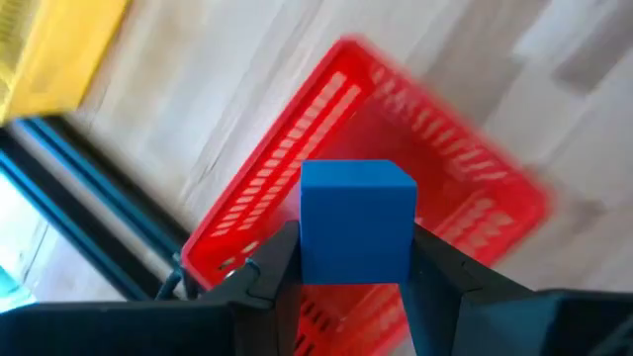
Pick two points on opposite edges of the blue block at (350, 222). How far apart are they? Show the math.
Actual span ≈ 2.9 cm
Edge pixels: (301, 222), (412, 222)
Span in pixels = 412 − 301 = 111 px
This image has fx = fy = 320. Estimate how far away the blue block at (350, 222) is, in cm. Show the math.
Depth = focal length × actual span ÷ span in pixels = 320 × 2.9 ÷ 111 = 8.4 cm
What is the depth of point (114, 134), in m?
0.253
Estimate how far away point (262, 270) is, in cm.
7.0
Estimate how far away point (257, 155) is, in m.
0.156
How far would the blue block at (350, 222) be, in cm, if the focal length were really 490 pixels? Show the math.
Depth = focal length × actual span ÷ span in pixels = 490 × 2.9 ÷ 111 = 12.8 cm
